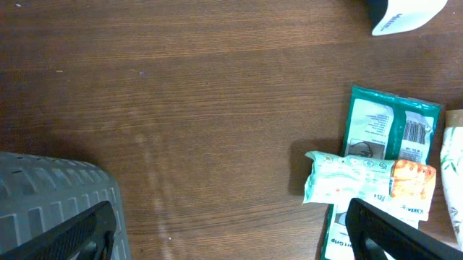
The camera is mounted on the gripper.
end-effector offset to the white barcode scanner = right 243 millimeters, up 74 millimeters, forward 310 millimeters
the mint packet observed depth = 354 millimeters
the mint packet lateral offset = right 242 millimeters
